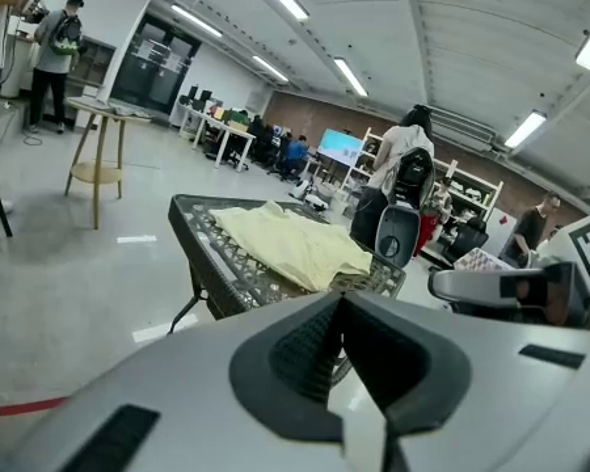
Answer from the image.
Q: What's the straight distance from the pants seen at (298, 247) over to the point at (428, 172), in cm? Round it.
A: 106 cm
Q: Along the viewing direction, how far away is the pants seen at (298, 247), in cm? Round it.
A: 58 cm
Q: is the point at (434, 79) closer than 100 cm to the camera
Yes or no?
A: No
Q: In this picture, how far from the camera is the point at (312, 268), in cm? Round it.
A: 51 cm
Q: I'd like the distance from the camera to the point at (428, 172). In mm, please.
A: 1054 mm
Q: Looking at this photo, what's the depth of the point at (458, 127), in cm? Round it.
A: 254 cm
